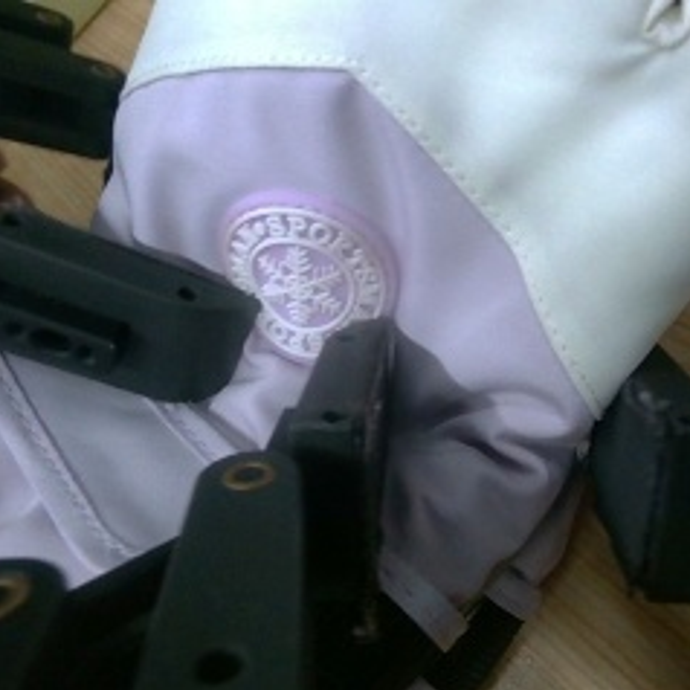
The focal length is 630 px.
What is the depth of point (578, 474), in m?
0.092
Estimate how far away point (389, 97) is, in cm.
9.2
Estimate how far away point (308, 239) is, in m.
0.104
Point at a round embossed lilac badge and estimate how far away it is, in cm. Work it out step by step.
Location: (305, 259)
Opposite edges: (257, 294), (358, 227)
Apparent size = √((358 − 257)² + (294 − 227)²) = 121 px
Actual size ≈ 1.9 cm
Distance = focal length × actual size ÷ apparent size = 630 × 1.9 ÷ 121 = 9.9 cm
